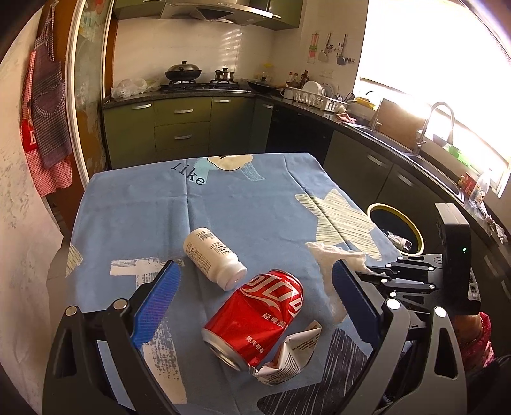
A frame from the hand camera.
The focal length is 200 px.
the crumpled printed wrapper seen at (291,354) → the dented red cola can seen at (255,319) length: 2.0 in
the white pill bottle seen at (214,255) → the blue tablecloth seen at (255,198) length: 8.0 in
farther of the blue tablecloth and the dented red cola can: the blue tablecloth
the white pill bottle width across: 1.7 in
distant one of the white pill bottle, the crumpled printed wrapper: the white pill bottle
